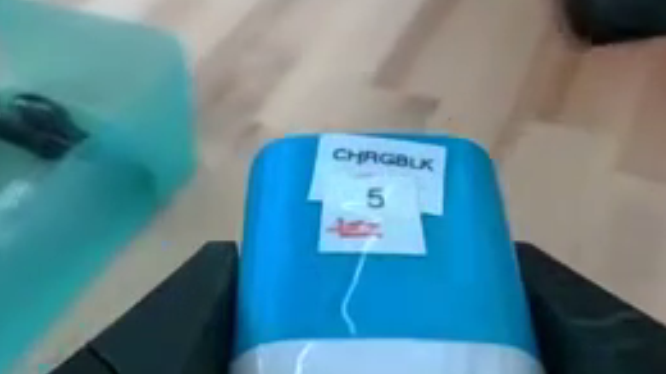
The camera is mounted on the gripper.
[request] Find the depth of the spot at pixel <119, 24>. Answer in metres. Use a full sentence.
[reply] From the lens, the spot at pixel <119, 24> is about 0.414 metres away.
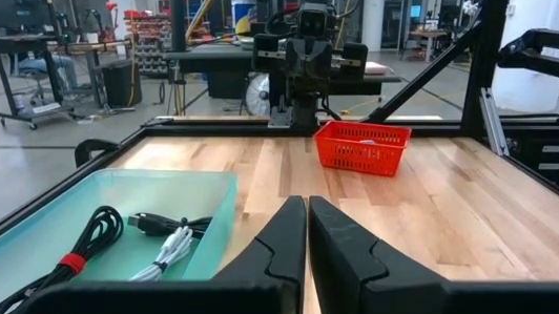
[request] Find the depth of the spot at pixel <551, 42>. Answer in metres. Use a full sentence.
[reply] From the lens, the spot at pixel <551, 42> is about 0.817 metres away.
